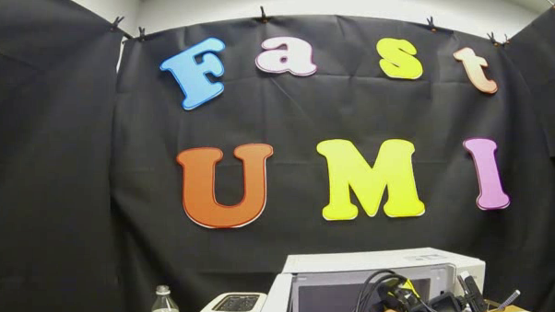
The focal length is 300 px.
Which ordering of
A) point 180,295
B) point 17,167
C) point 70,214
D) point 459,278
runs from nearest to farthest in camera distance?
point 459,278 < point 17,167 < point 70,214 < point 180,295

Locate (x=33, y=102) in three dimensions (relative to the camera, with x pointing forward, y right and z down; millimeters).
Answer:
(638, -685, -240)

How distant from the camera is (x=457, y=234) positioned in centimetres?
79.8

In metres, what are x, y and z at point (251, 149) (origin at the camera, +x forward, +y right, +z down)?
(0.939, -0.082, -0.024)

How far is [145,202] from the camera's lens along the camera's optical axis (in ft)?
2.774

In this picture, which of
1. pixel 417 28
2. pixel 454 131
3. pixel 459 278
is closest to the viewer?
pixel 459 278

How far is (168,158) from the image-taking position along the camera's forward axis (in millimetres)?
927

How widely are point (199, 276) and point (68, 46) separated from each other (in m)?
1.015

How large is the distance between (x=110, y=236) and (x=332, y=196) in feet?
2.306

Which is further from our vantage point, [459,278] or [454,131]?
[454,131]

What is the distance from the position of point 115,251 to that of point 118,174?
0.285 metres

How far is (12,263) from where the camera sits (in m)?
0.459

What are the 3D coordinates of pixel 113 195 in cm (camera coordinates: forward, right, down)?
(83.0, -51.9, 12.0)

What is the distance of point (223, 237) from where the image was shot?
2.735ft

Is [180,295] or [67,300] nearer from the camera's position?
[67,300]

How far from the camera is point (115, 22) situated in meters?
1.018

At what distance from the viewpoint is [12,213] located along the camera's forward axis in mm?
508

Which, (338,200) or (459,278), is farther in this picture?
(338,200)

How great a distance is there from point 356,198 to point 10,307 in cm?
104.3

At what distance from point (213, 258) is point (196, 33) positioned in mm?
1023

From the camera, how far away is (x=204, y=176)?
0.905m

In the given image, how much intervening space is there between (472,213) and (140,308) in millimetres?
1156

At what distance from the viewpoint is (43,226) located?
58.0cm
